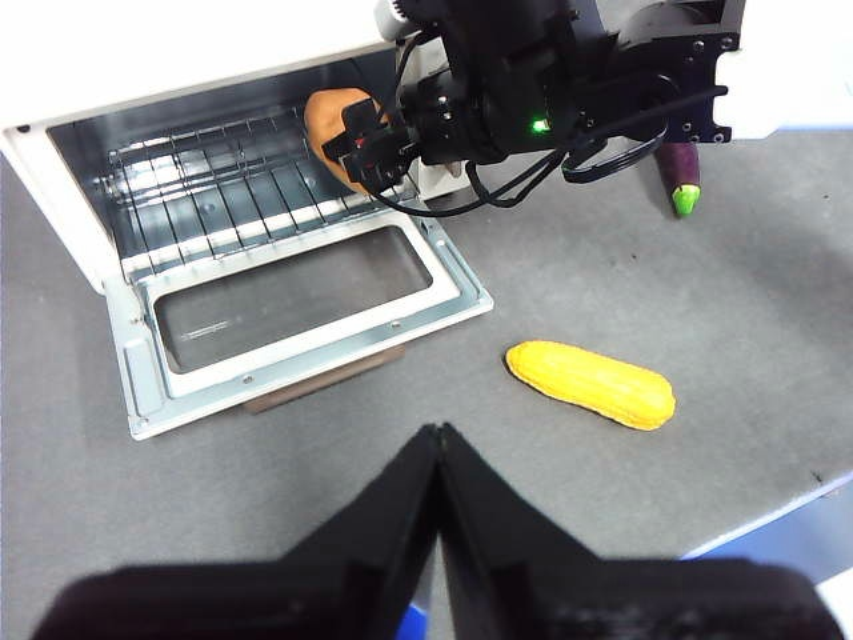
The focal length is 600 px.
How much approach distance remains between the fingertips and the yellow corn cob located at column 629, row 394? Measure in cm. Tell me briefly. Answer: About 31.0 cm.
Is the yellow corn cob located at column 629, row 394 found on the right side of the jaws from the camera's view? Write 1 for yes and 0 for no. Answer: 1
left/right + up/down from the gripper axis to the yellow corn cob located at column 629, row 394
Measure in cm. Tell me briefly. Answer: You'd move 14.6 cm to the right and 14.4 cm down.
